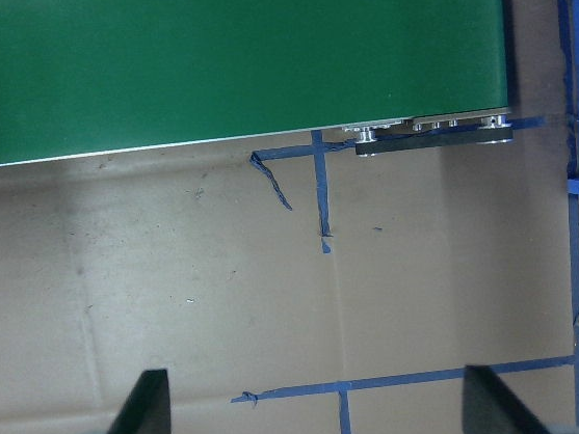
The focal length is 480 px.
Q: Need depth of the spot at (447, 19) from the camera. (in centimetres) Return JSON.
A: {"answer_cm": 37.7}
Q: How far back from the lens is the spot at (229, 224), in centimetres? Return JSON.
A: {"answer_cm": 46.8}
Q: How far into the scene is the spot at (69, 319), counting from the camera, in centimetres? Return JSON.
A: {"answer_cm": 47.8}
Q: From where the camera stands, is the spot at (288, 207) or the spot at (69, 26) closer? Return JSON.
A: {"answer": "spot at (69, 26)"}
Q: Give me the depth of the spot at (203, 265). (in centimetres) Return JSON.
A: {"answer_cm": 47.3}
